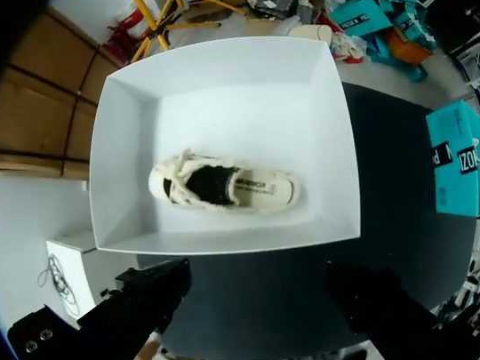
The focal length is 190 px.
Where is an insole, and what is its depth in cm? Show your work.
Position in the image: (262, 190)
Endpoints: (264, 171), (264, 208)
Size in pixels = 208 - 171 = 37 px
Real size ≈ 6.3 cm
Distance = focal length * real size / size in pixels = 190 * 6.3 / 37 = 32.4 cm
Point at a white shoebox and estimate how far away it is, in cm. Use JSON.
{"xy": [258, 100], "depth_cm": 33.6}
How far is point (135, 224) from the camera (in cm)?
32.1
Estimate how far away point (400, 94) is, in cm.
89.9
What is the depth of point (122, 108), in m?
0.260
